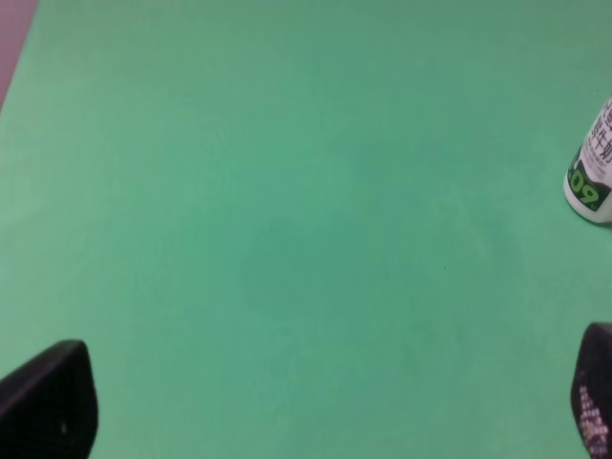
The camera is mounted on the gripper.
L/R offset to the stout bottle at x=593, y=177 from the tips?
Right: 17.8 centimeters.
Along the approach axis, how far is the stout bottle at x=593, y=177 ahead of the jaws?
Around 25.5 centimeters.
